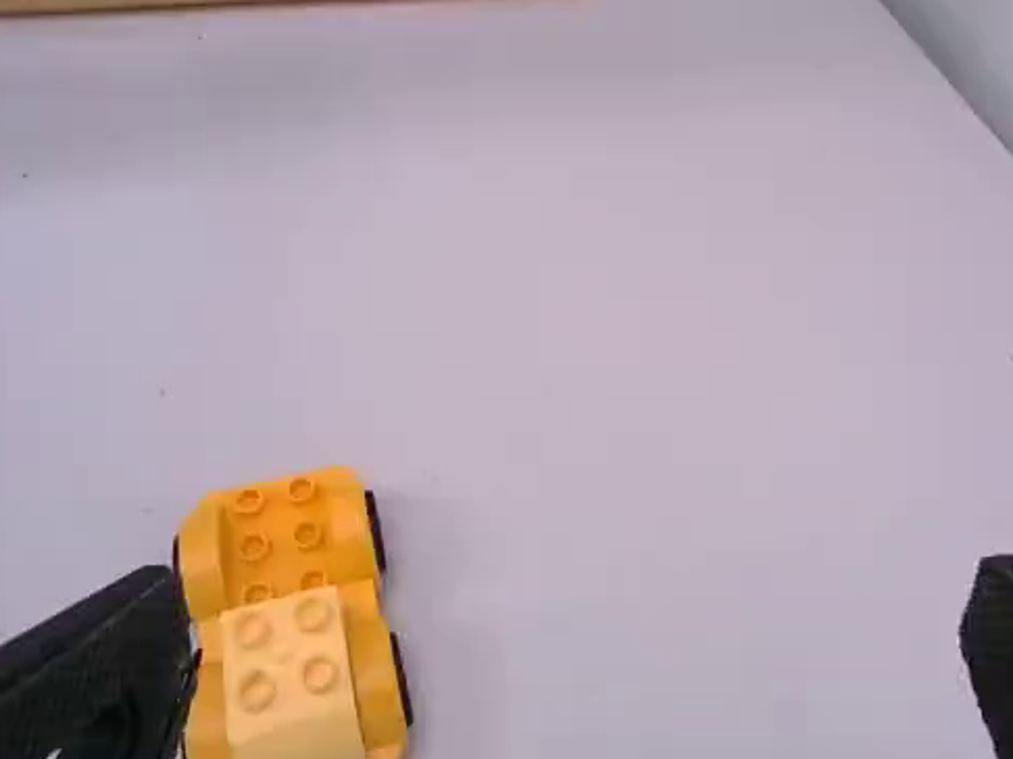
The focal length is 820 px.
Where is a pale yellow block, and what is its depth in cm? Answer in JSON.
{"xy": [292, 720], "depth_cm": 20.9}
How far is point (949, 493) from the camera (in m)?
0.315
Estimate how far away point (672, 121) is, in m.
0.440
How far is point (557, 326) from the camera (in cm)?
34.6
